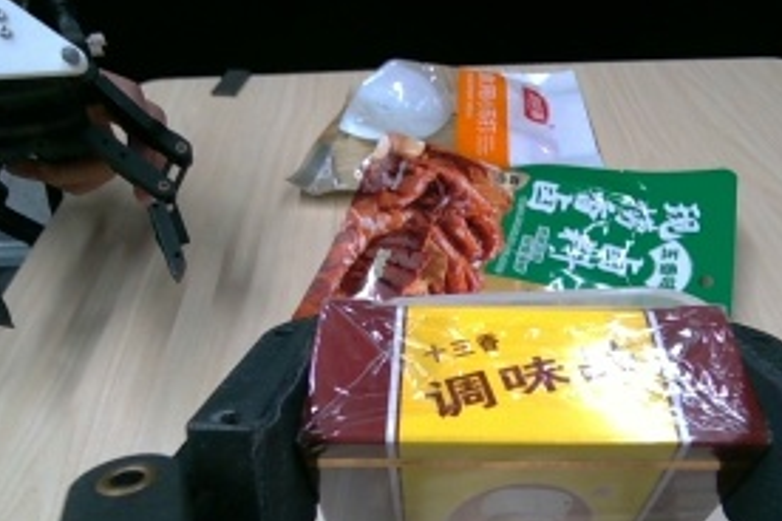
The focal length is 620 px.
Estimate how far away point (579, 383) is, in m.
0.078
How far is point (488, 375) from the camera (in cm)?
7.8
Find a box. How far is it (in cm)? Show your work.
Pixel: (534, 434)
Endpoints: (318, 474), (738, 474)
Size in pixels = 738 - 318 = 420 px
Actual size ~ 5.4 cm
Depth = focal length * actual size / size in pixels = 620 * 5.4 / 420 = 8.0 cm
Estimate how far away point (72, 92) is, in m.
0.290
